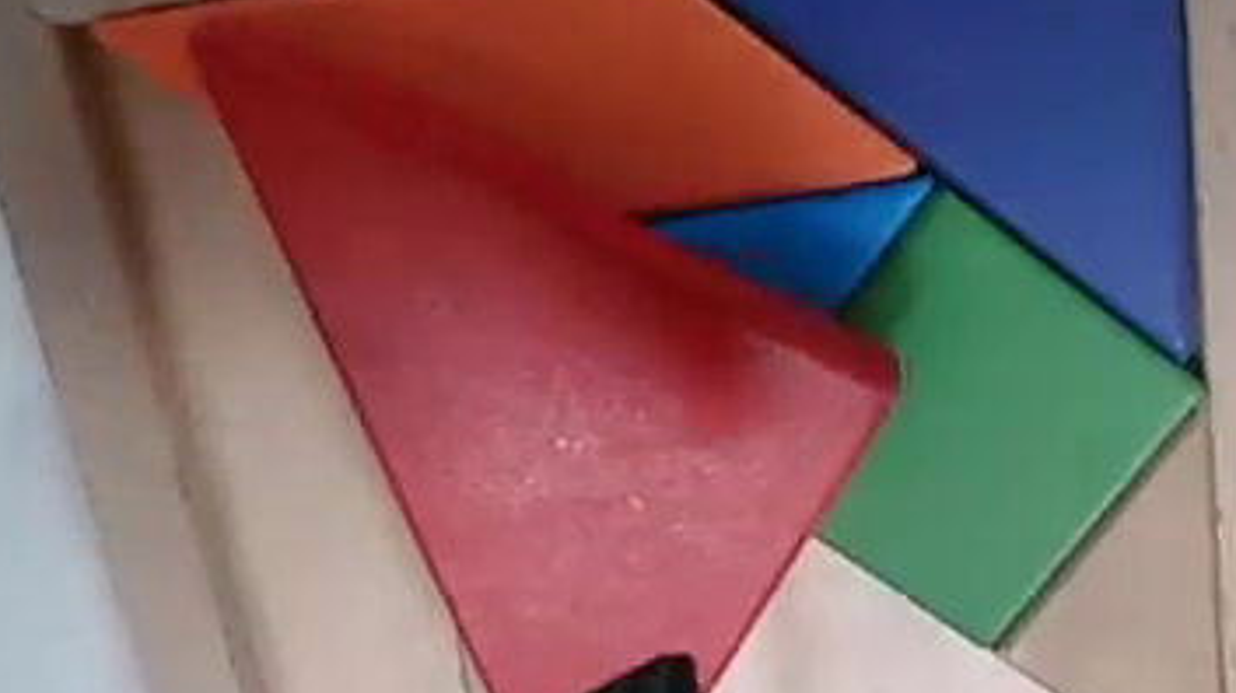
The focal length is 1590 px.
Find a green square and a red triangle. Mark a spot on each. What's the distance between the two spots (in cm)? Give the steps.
Green square: pixel (1038, 404), depth ≈ 16.7 cm
Red triangle: pixel (618, 432), depth ≈ 15.5 cm
Gap across the image ≈ 4.4 cm
Depth gap = 16.7 - 15.5 = 1.2 cm
Distance = √(gap across the image² + depth gap²) = √(4.4² + 1.2²) = 4.6 cm
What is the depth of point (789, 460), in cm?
15.7
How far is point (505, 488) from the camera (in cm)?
15.7
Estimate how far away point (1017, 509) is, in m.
0.171
